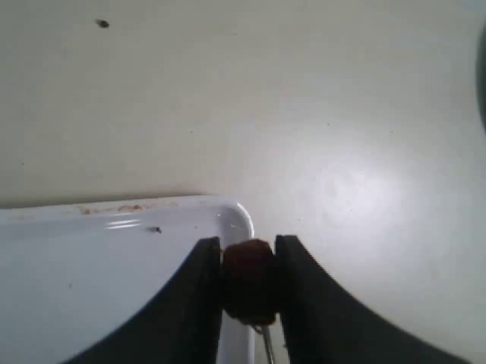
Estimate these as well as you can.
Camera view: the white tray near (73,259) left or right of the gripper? left
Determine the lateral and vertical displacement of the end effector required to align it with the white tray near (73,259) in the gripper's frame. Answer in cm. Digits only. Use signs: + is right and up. [-8.6, -3.9]
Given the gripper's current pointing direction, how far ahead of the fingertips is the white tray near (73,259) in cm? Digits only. 6.0
